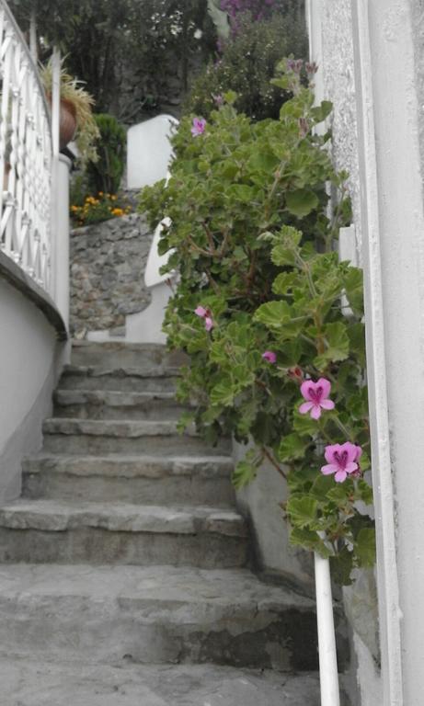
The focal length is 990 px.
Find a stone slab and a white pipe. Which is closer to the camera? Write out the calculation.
Stone slab: pixel (131, 479), depth ≈ 416.4 cm
White pipe: pixel (326, 635), depth ≈ 254.0 cm
Compare the depths: 254.0 < 416.4
Closer to the camera: white pipe
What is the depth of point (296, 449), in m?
2.650
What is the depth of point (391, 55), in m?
2.233
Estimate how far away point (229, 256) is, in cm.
320.3
